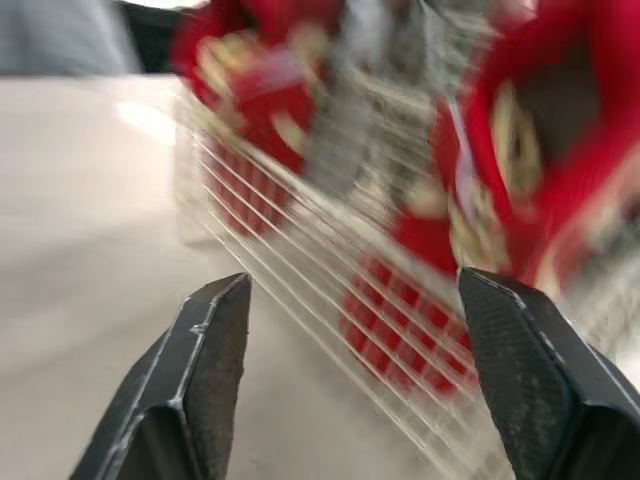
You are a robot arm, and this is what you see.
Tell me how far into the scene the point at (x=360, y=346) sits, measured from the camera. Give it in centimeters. 22.5 centimeters
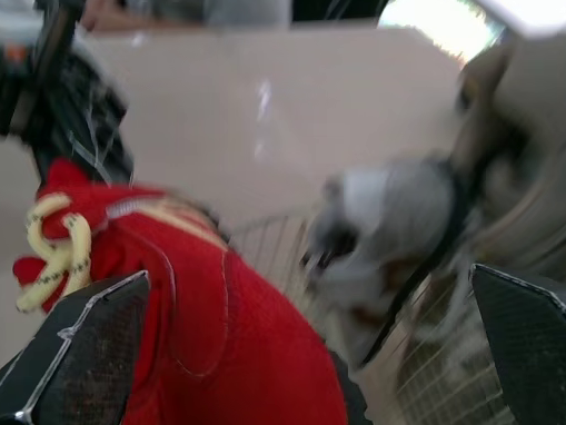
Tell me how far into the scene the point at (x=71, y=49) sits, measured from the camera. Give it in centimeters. 20.4 centimeters
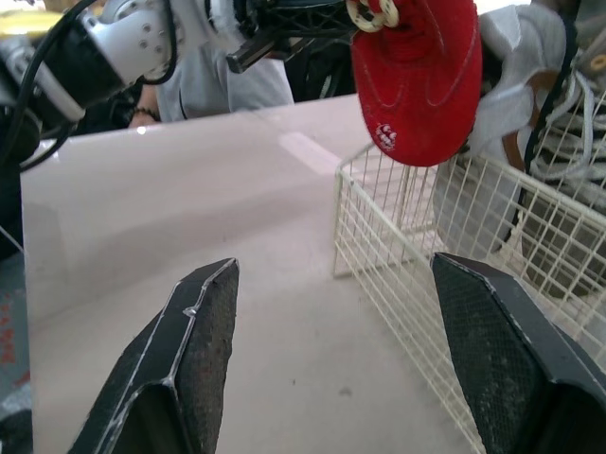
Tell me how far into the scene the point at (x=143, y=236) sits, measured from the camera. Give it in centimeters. 39.3 centimeters
